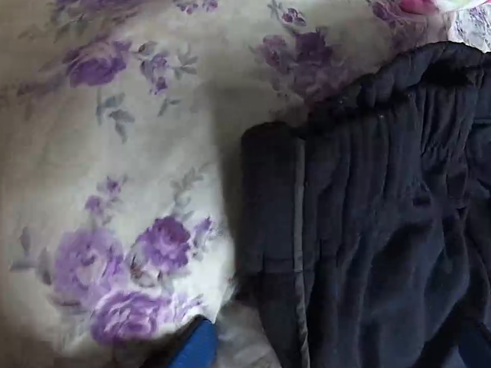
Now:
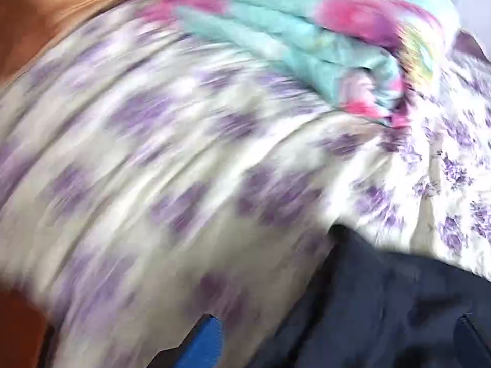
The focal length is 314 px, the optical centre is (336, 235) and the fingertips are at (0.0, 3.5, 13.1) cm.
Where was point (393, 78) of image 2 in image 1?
out of view
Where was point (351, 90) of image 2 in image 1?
out of view
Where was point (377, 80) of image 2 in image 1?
out of view
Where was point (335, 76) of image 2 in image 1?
out of view
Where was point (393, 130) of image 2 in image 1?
[396, 7]
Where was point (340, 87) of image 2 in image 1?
out of view
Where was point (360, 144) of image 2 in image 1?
out of view
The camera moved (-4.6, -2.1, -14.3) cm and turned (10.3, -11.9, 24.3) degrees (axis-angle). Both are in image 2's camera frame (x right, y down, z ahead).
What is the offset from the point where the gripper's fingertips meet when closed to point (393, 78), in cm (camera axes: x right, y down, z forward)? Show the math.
Match in image 1: out of view, so can't triangulate
Depth by eye ~ 29.0 cm
Right of the camera ~ 5.9 cm
Down from the camera ~ -16.1 cm
From the fingertips = (right, down, depth) - fingertips = (5.9, -16.1, 29.0) - (0.0, 3.5, 13.1) = (5.9, -19.6, 15.9) cm
If I closed now, would that point be between the fingertips? no
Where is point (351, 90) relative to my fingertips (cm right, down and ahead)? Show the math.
Match in image 1: out of view, so can't triangulate
Depth by eye ~ 30.3 cm
Right of the camera ~ 1.6 cm
Down from the camera ~ -15.2 cm
From the fingertips = (right, down, depth) - fingertips = (1.6, -15.2, 30.3) - (0.0, 3.5, 13.1) = (1.6, -18.7, 17.2) cm
If I closed now, would that point be between the fingertips? no
